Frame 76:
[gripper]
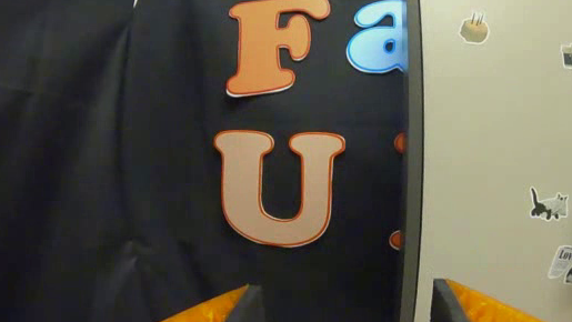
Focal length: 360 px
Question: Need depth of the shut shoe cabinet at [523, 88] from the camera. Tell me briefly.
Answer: Depth: 34.8 centimetres.

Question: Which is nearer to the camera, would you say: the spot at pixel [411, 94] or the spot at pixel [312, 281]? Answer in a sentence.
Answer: The spot at pixel [411, 94] is closer.

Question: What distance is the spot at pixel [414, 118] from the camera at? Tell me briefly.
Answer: 38.9 centimetres, roughly.

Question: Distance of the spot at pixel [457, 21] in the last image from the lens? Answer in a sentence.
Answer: It's 37.3 centimetres away.

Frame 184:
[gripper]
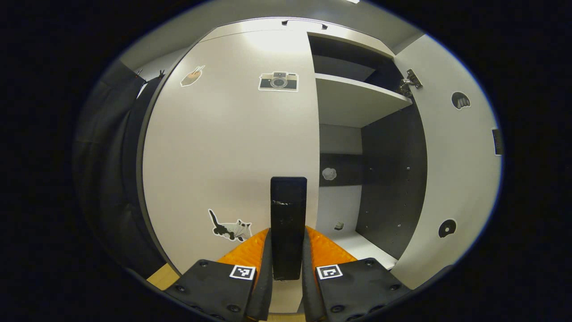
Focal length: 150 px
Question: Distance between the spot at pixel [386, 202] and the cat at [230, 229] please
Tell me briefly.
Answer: Just about 38.1 centimetres.

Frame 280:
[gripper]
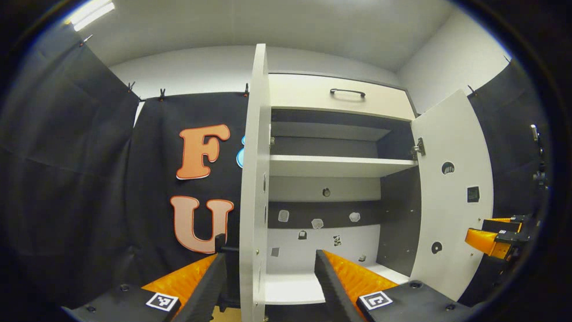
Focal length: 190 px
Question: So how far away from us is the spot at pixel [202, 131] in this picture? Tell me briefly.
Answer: 90.3 centimetres.

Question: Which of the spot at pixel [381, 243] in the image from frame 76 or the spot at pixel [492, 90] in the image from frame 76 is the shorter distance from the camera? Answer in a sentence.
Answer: The spot at pixel [492, 90] in the image from frame 76 is closer to the camera.

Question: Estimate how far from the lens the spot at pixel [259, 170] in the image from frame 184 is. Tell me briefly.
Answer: Depth: 15.6 centimetres.

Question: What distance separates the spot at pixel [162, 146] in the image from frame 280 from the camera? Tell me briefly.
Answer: 84.0 centimetres or so.

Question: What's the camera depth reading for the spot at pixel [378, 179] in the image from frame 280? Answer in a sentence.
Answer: The depth is 76.4 centimetres.

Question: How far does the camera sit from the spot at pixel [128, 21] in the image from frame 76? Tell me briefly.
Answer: Roughly 89.2 centimetres from the viewpoint.

